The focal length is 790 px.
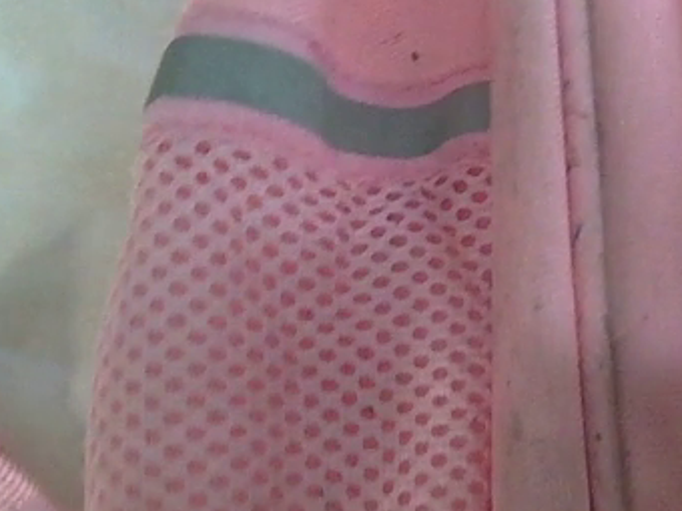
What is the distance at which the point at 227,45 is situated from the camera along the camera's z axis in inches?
4.22

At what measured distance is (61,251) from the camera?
0.143 m

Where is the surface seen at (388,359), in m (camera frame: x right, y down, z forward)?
(0.006, 0.013, 0.099)

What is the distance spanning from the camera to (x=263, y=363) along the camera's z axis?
0.316 ft

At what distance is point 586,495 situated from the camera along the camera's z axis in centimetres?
8.2

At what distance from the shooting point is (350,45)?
113 millimetres

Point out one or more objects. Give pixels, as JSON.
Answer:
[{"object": "mesh side pocket", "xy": [291, 441]}, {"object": "grey band", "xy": [311, 95]}]

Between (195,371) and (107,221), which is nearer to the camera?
(195,371)

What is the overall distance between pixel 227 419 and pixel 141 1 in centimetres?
10.4

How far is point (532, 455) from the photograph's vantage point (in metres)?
0.084

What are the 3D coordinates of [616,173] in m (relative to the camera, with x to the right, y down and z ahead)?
(0.033, -0.010, 0.092)

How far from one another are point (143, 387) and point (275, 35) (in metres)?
0.050

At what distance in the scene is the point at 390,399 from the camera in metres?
0.097

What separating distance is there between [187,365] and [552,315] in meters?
0.043

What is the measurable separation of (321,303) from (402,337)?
0.036 ft

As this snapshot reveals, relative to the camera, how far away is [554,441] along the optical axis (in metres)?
0.084

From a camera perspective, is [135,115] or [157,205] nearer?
[157,205]
